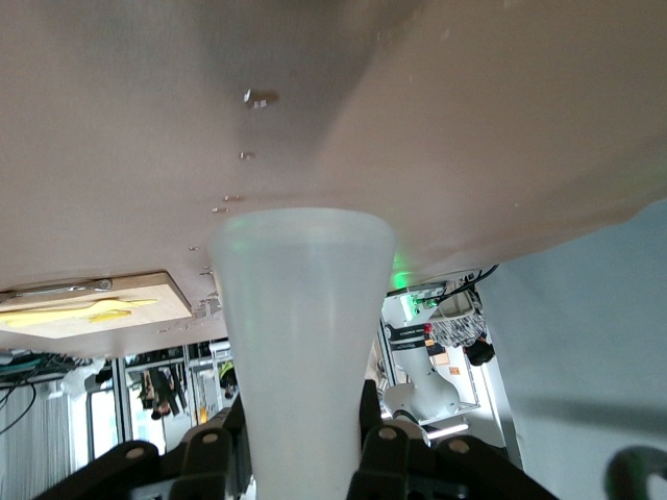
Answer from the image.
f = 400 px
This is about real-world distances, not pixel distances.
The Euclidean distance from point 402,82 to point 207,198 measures 171 millimetres.
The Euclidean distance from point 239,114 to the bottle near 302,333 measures 138 millimetres.
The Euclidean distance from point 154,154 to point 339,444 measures 193 millimetres.
